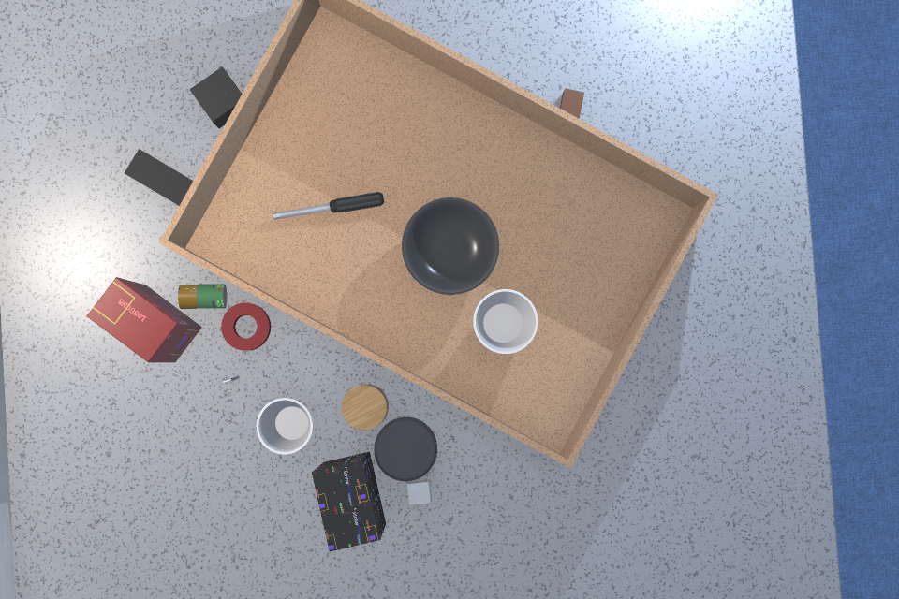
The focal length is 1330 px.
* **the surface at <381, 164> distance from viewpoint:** 6 feet.
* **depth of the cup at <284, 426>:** 6 feet.
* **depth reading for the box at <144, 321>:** 5 feet.
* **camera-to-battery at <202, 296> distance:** 6 feet.
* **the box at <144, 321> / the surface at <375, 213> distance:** 1 foot.
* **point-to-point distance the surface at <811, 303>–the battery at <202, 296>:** 3 feet.
